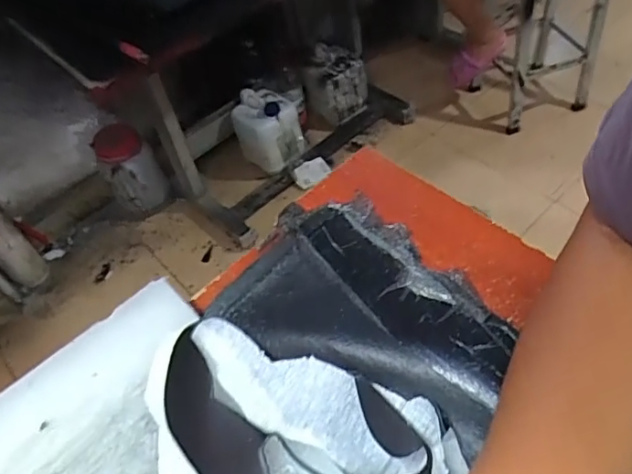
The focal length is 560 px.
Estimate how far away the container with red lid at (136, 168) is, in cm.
174.8
